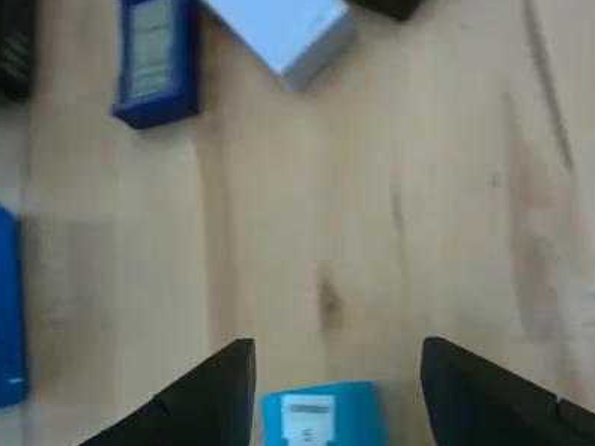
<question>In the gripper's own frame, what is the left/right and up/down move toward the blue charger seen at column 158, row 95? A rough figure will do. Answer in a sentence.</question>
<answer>It's 7 centimetres left and 6 centimetres up.</answer>
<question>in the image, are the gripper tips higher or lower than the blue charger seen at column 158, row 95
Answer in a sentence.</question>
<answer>In the image, the gripper tips appear lower than the blue charger seen at column 158, row 95.</answer>
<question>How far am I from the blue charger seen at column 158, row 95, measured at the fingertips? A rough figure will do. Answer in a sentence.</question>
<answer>I'd put it at 14 centimetres.</answer>
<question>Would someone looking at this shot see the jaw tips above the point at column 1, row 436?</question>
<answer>Yes.</answer>
